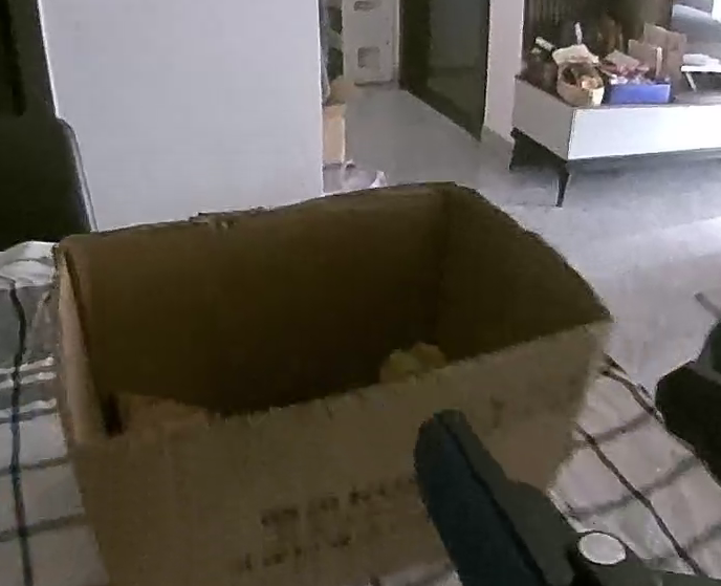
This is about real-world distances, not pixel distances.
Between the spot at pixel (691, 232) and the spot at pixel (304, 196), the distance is 5 ft.
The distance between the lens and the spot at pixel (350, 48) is 11 ft.
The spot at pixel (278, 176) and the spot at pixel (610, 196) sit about 5 ft from each other.
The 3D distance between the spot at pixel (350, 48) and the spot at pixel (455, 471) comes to 12 ft.
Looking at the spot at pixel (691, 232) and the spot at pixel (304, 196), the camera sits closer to the spot at pixel (304, 196).
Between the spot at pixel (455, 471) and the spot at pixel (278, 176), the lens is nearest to the spot at pixel (455, 471).
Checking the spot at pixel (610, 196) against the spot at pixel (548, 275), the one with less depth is the spot at pixel (548, 275).
